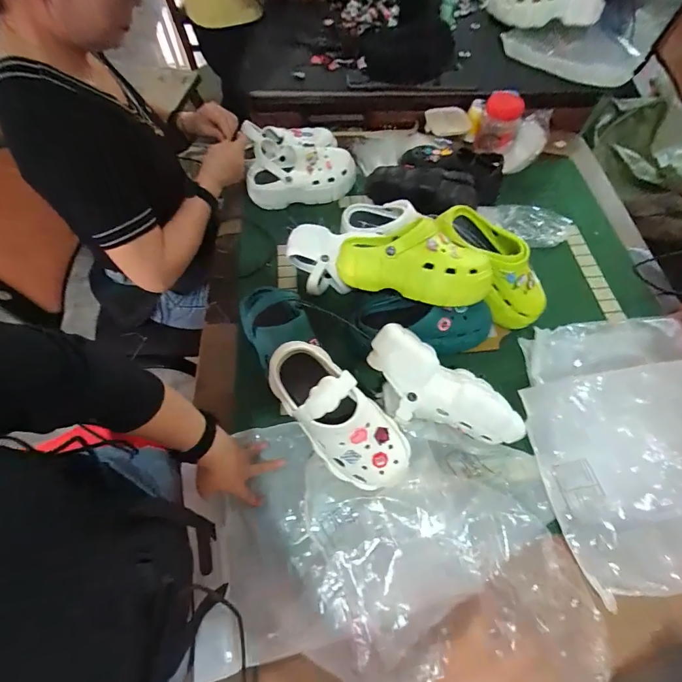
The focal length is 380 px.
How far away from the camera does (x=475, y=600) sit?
0.518 m

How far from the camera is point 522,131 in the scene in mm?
928

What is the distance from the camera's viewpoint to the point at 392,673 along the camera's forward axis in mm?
497

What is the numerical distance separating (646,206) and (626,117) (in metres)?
0.296

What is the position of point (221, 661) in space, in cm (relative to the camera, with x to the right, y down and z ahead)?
(-15.6, 41.8, 49.6)

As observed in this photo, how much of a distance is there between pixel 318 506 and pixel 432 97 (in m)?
0.971

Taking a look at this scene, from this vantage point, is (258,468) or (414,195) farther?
(414,195)

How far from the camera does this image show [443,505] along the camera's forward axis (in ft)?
1.856

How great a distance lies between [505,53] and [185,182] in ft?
2.901

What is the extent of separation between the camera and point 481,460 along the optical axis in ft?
2.047

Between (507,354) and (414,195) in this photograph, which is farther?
(414,195)

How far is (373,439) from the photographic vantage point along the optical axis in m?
0.543

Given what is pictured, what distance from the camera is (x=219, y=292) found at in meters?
0.818

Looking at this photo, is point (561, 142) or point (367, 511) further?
point (561, 142)

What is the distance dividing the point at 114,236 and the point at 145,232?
0.050 m

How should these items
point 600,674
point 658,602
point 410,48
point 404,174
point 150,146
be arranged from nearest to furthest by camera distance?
point 600,674 < point 658,602 < point 404,174 < point 150,146 < point 410,48

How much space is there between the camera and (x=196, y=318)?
95.2cm

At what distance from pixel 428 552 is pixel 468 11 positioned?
1416 mm

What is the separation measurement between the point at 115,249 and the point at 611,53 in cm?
126.4

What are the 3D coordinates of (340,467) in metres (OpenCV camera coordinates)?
(0.000, 0.186, 0.559)

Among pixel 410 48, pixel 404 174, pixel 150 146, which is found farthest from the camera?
pixel 410 48

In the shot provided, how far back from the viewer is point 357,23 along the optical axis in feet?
3.653

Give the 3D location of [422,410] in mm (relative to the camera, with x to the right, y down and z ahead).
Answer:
(125, 106, 583)
